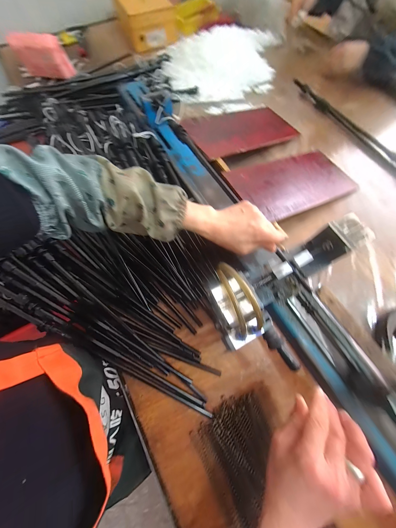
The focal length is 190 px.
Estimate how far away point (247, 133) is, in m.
0.54
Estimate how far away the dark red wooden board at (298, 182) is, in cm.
46.9
